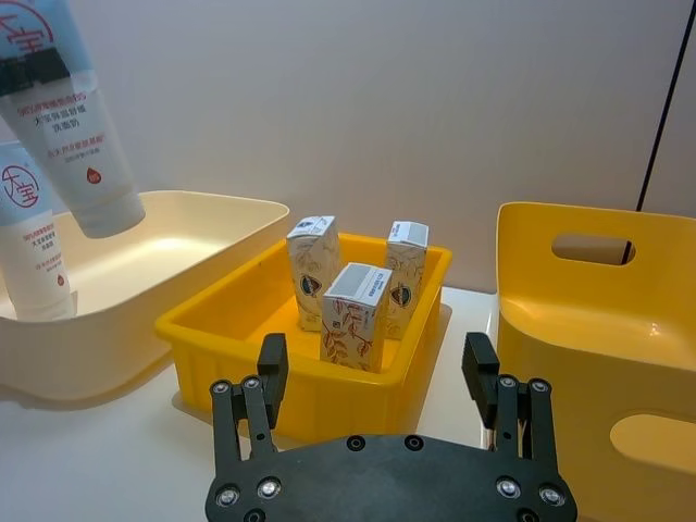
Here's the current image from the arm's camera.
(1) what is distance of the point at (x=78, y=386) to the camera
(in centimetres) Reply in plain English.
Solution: The scene depth at the point at (x=78, y=386) is 31.1cm.
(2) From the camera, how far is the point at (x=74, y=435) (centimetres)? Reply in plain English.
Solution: Along the camera's viewing axis, the point at (x=74, y=435) is 29.4cm out.
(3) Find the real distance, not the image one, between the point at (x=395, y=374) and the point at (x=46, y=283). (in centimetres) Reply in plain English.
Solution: In the real scene, the point at (x=395, y=374) and the point at (x=46, y=283) are separated by 35.3cm, point to point.
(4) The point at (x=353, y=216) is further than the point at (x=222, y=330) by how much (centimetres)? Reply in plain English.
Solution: Taking the point at (x=222, y=330) as the reference, the point at (x=353, y=216) is farther away by 18.3cm.
